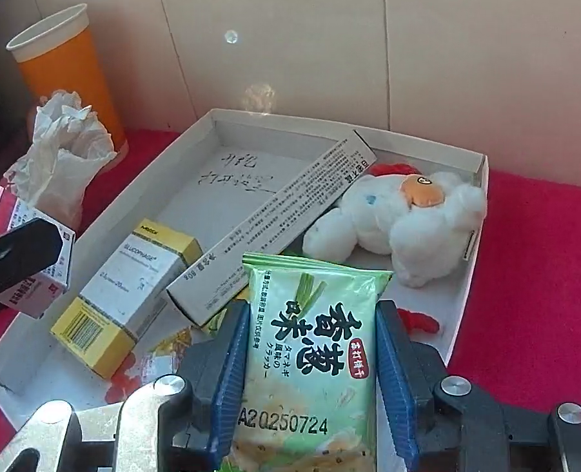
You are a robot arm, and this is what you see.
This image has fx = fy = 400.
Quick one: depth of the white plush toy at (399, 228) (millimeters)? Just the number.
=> 207
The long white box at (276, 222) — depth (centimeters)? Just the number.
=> 24.3
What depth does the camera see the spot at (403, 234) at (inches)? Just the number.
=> 8.1
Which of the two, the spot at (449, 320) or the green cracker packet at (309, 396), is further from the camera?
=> spot at (449, 320)
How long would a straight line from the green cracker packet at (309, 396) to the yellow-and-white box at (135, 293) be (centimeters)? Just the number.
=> 18.1
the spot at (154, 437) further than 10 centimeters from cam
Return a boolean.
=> false
